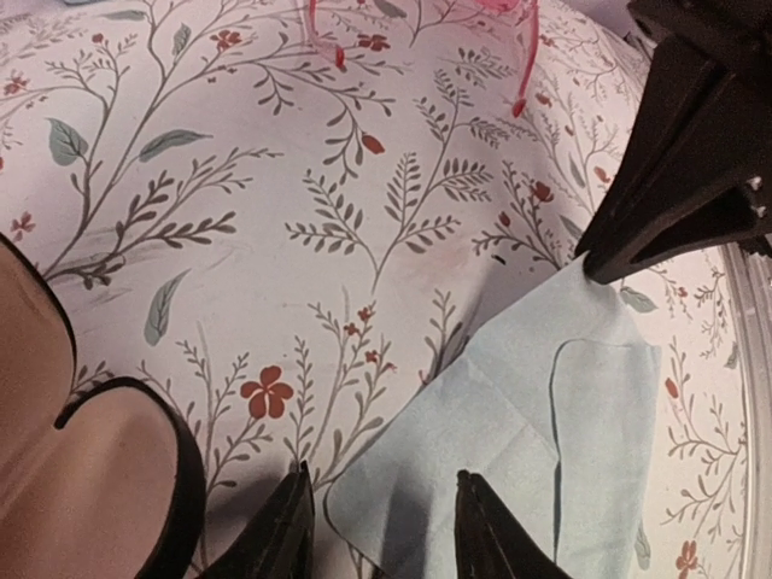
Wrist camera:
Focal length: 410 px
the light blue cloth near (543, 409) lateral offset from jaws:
5.3 centimetres right
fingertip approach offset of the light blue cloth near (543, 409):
3.2 centimetres
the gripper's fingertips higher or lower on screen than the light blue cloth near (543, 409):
lower
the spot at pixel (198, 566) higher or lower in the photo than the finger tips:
lower
